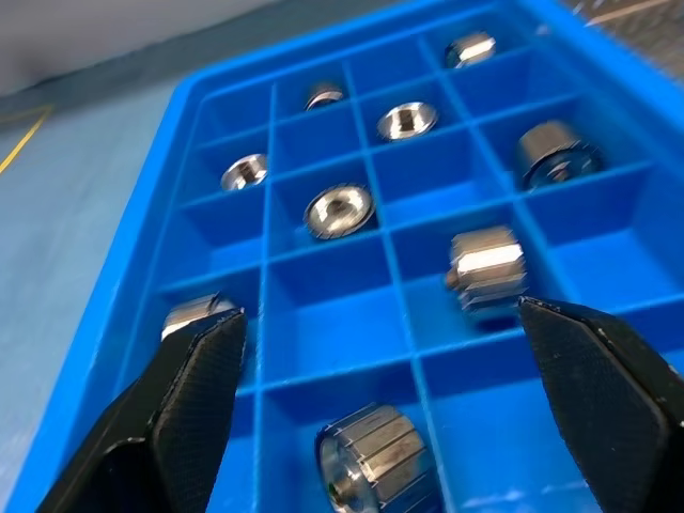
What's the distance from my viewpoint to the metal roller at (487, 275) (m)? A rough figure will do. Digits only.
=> 0.15
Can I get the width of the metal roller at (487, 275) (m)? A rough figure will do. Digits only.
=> 0.03
